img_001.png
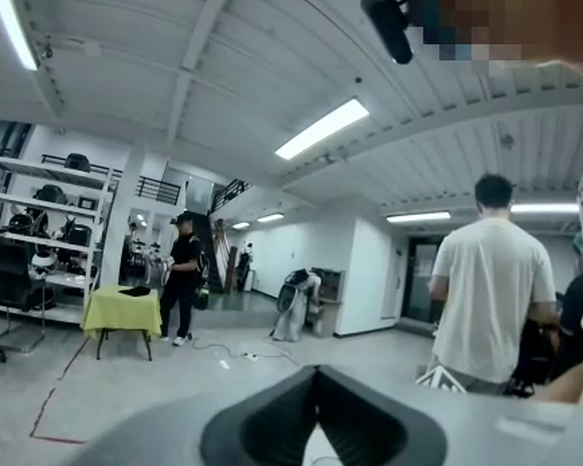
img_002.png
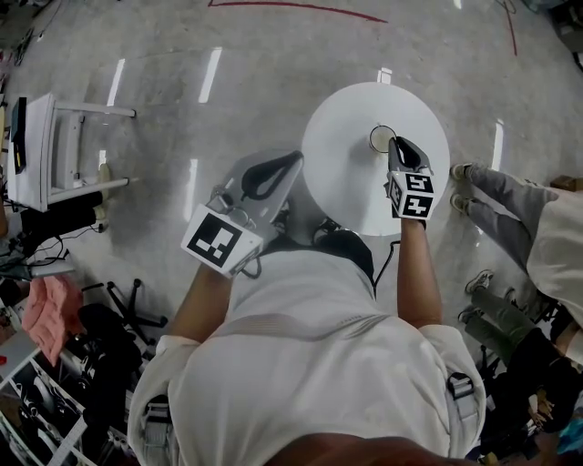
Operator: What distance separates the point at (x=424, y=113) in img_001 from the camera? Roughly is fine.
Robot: About 1.8 m from the camera.
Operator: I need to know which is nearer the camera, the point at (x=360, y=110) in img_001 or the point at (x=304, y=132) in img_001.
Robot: The point at (x=360, y=110) in img_001.
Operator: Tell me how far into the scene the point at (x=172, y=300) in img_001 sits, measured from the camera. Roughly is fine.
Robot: 2.4 m.
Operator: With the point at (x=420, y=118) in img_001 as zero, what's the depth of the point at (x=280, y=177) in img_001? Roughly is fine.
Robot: 2.1 m, approximately.
